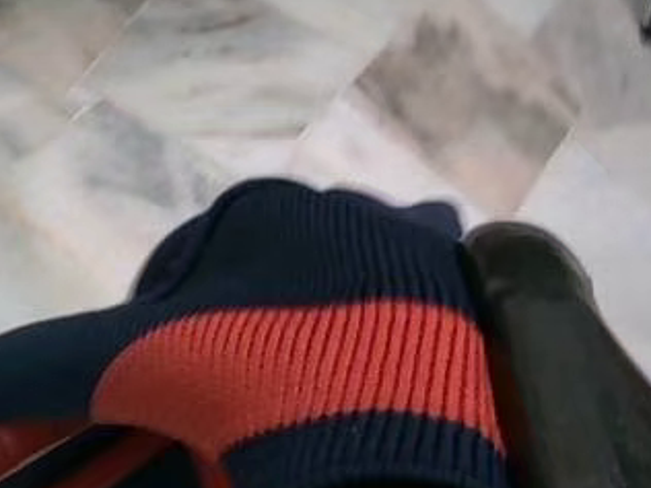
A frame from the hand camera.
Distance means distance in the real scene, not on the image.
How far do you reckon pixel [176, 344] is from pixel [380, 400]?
2.3cm.
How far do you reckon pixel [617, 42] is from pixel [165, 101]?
77.6cm.
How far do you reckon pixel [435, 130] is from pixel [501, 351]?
117.2cm.
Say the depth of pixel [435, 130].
121.5cm.
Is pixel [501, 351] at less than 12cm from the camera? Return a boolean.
True
